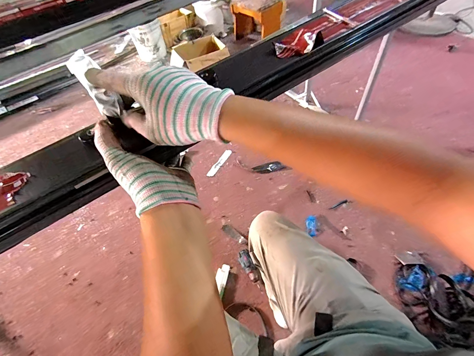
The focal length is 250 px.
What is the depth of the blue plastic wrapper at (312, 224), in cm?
122.9
